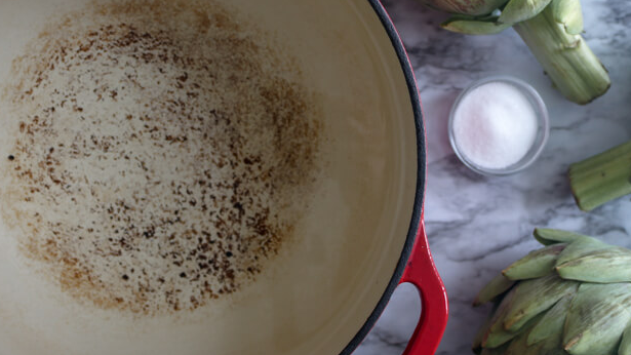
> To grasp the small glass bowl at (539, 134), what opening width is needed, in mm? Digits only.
58
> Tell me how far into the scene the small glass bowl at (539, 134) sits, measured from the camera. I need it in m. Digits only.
0.546
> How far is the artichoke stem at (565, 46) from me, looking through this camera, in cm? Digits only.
52.7
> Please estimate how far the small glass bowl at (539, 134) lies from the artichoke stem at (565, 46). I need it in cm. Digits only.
5.4
